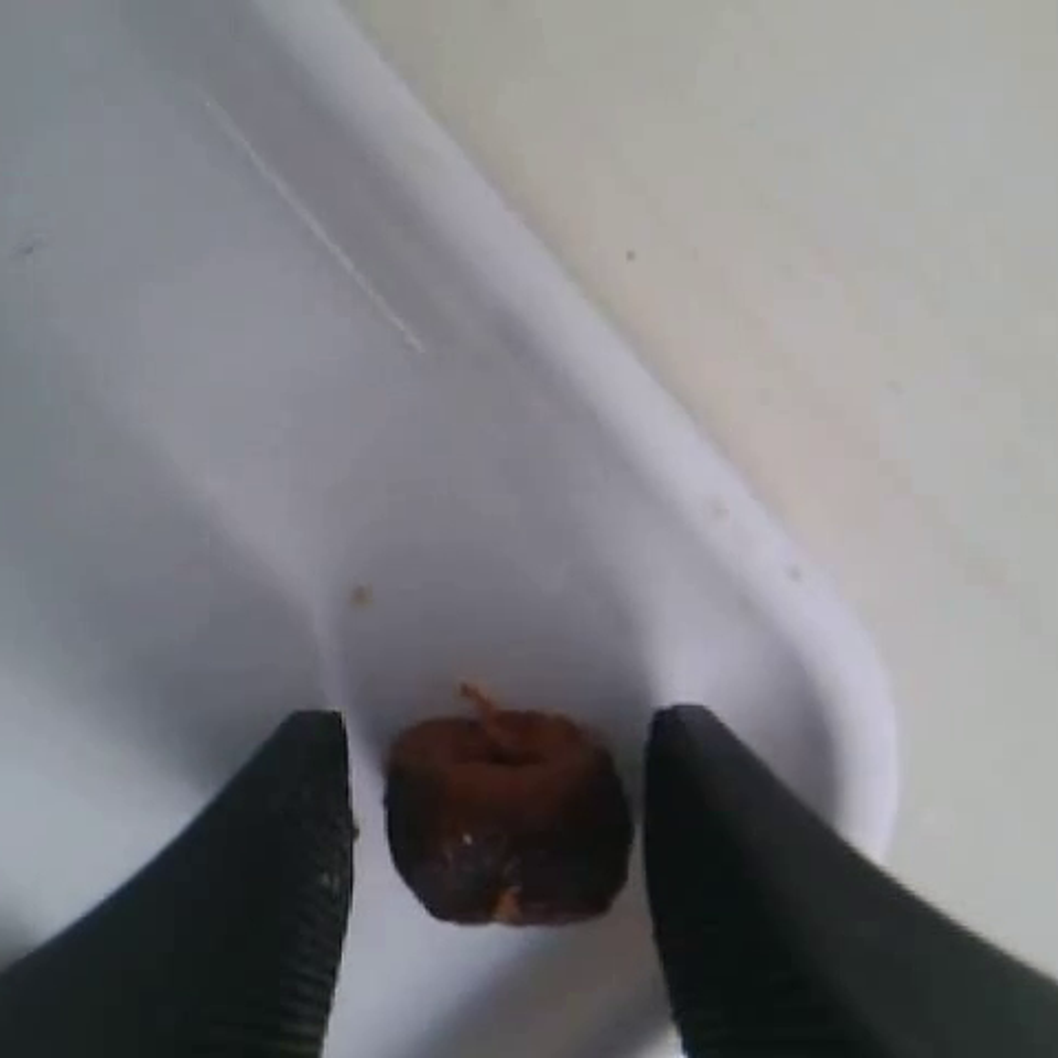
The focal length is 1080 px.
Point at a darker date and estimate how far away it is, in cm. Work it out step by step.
Position in the image: (512, 821)
Edges: (384, 805), (629, 805)
Apparent size = 629 - 384 = 245 px
Actual size ~ 2.6 cm
Depth = focal length * actual size / apparent size = 1080 * 2.6 / 245 = 11.5 cm
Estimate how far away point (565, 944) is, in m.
0.13
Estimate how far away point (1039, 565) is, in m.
0.14
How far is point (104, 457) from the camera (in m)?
0.12
